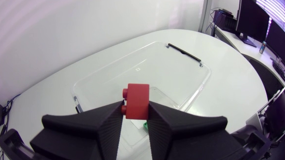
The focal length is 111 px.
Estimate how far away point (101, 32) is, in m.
0.58
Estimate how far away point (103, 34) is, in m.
0.60
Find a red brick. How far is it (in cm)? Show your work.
Location: (138, 98)
Edges: (134, 119), (136, 83)
Span in pixels = √((136 − 134)² + (119 − 83)²) = 36 px
Actual span ≈ 3.4 cm
Distance from the camera = focal length × actual span / span in pixels = 111 × 3.4 / 36 = 10.5 cm
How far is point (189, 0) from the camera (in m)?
0.84
